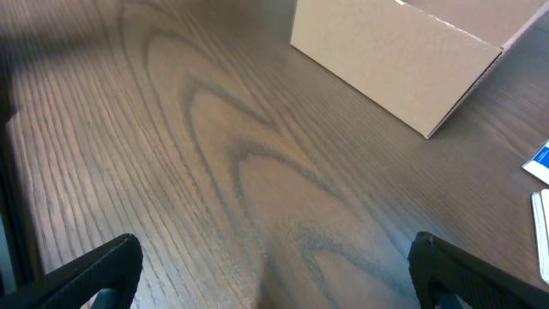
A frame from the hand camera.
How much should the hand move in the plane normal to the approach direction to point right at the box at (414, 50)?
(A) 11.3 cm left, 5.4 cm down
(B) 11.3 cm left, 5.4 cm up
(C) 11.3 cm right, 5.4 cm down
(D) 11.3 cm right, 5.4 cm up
D
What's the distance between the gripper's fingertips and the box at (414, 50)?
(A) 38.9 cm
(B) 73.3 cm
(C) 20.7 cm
C
